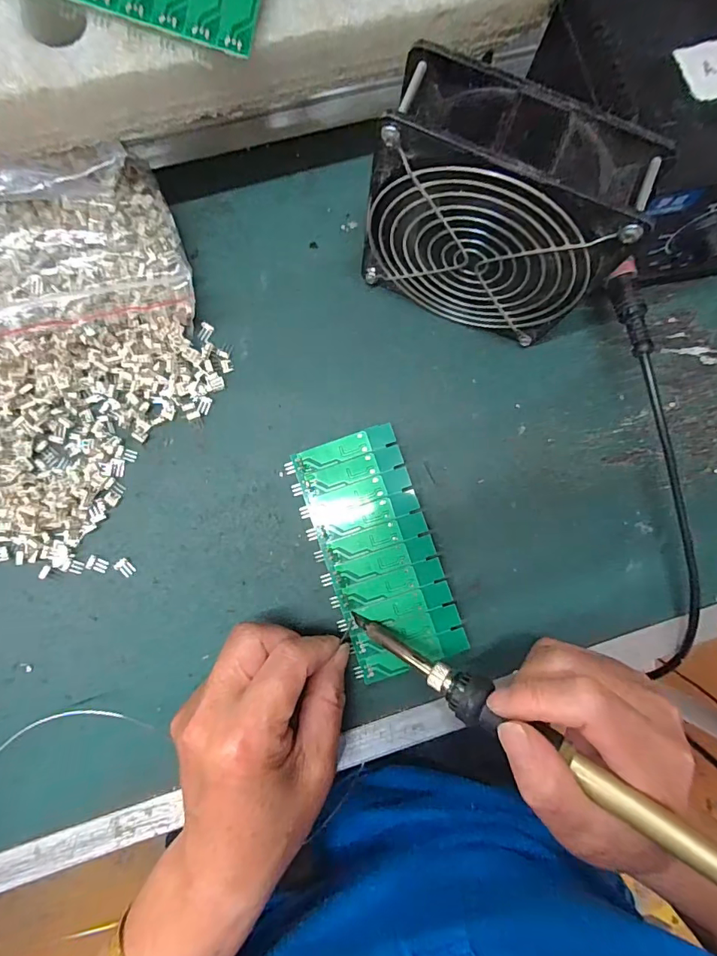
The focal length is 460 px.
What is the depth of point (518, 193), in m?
0.22
